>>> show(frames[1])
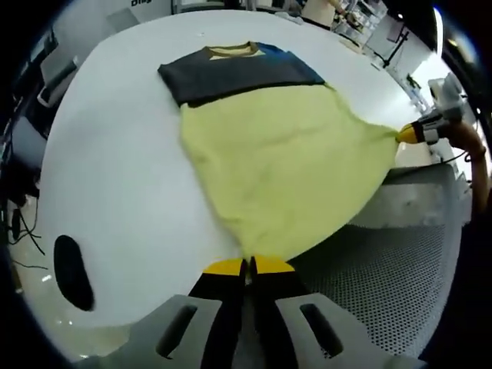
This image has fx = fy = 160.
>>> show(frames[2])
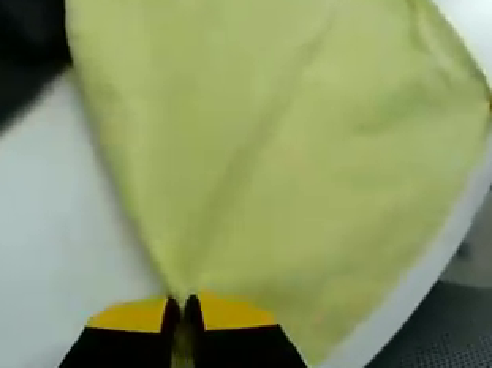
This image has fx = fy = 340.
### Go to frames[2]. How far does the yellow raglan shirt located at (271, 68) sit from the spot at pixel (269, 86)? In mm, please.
about 12 millimeters

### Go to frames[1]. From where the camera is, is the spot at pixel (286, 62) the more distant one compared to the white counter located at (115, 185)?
yes

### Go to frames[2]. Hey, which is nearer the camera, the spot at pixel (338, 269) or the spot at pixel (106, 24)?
the spot at pixel (106, 24)

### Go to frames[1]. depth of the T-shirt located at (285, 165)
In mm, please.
about 191 millimeters

